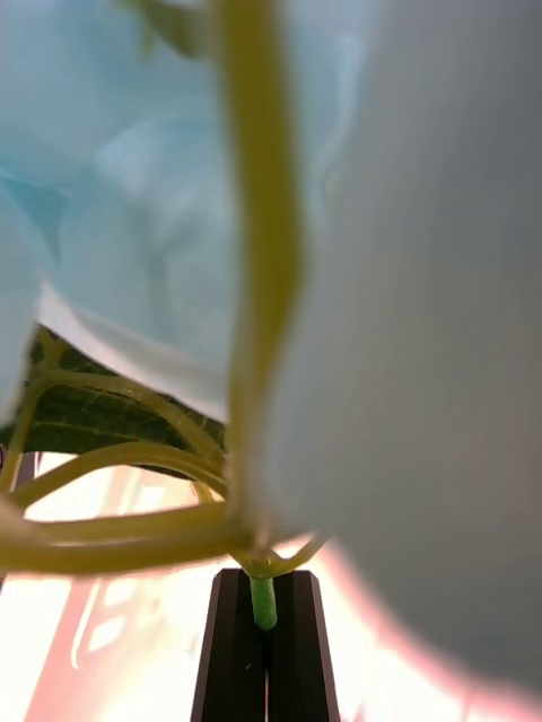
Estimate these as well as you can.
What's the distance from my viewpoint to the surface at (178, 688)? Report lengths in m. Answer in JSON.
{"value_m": 0.276}
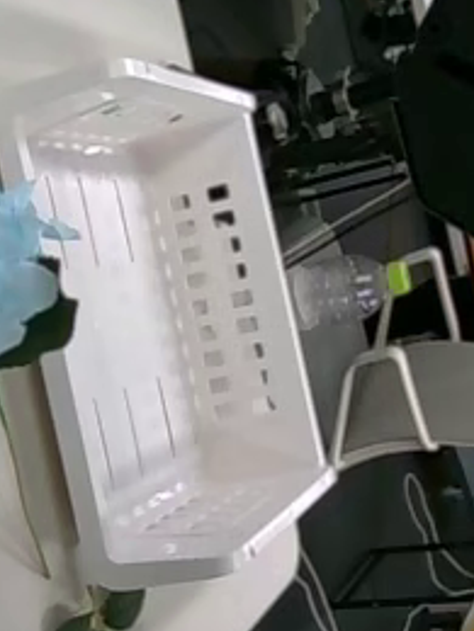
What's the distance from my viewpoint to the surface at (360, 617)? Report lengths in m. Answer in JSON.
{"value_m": 3.289}
